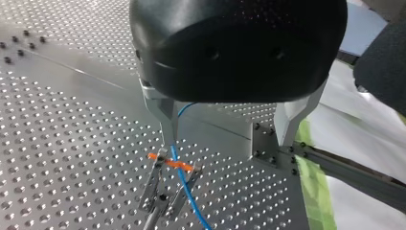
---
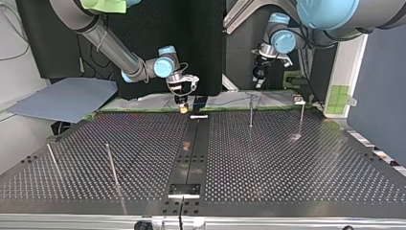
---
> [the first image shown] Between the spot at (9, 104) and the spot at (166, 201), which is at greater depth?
The spot at (9, 104)
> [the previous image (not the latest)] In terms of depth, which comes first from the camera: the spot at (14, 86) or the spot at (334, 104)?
The spot at (14, 86)
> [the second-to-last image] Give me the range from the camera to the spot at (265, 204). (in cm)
~42.5 centimetres
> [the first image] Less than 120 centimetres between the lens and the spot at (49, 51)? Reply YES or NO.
YES
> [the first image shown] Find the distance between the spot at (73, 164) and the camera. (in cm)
~36.0 centimetres
